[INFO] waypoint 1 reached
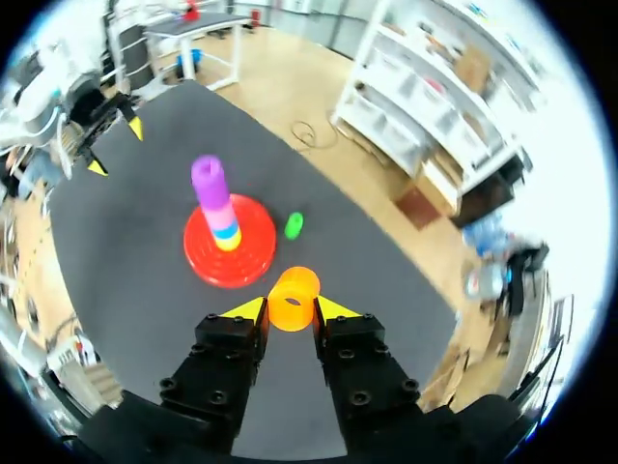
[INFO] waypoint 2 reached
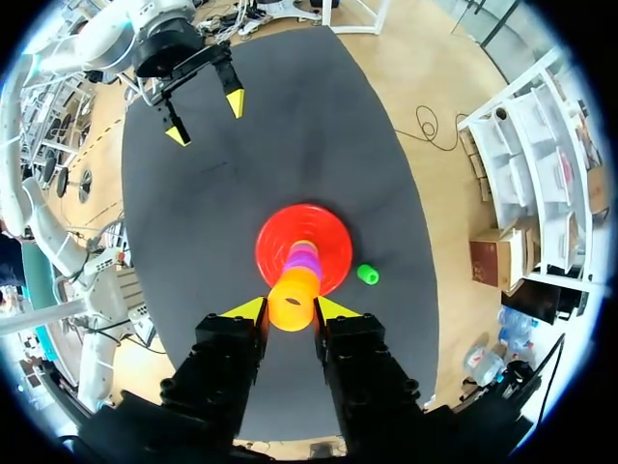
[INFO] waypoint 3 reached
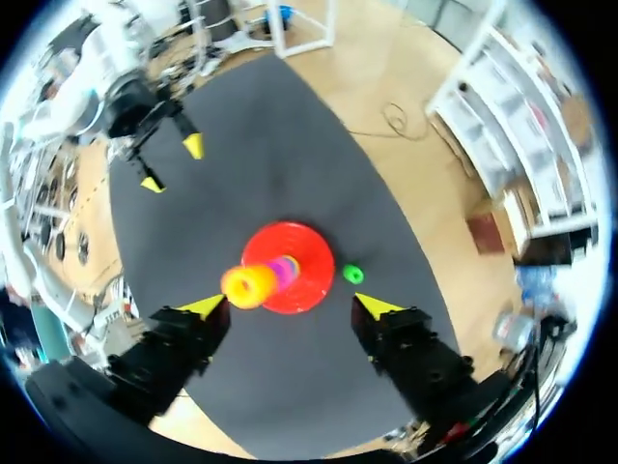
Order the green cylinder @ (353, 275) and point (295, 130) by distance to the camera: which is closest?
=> The green cylinder @ (353, 275).
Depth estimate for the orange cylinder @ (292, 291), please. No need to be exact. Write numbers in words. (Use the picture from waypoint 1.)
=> Eleven centimetres.
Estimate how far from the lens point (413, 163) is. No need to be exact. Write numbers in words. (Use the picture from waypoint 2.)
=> One hundred four centimetres.
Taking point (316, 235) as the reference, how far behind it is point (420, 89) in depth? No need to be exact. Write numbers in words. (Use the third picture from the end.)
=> Fifty-four centimetres.
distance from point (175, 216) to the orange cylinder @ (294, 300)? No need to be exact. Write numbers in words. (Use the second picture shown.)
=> Thirty-nine centimetres.
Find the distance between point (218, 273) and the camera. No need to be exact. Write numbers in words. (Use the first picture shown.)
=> Thirty-two centimetres.
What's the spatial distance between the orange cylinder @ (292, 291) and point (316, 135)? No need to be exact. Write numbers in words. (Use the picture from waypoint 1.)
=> One hundred fifty-four centimetres.
